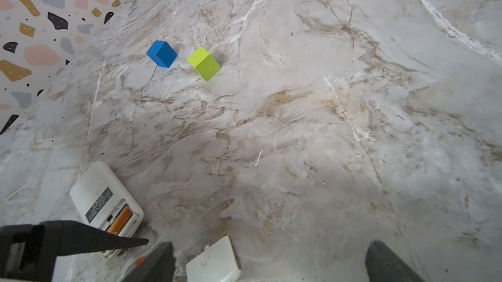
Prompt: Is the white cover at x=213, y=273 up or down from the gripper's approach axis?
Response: Down.

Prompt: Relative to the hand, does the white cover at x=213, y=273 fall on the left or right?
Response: Left.

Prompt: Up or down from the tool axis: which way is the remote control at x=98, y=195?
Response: Down.

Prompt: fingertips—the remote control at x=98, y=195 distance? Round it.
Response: Approximately 28 cm.

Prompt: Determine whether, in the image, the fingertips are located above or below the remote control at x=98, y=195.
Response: Below.

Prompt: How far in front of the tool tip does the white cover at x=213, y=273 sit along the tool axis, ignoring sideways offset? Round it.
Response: Approximately 6 cm.

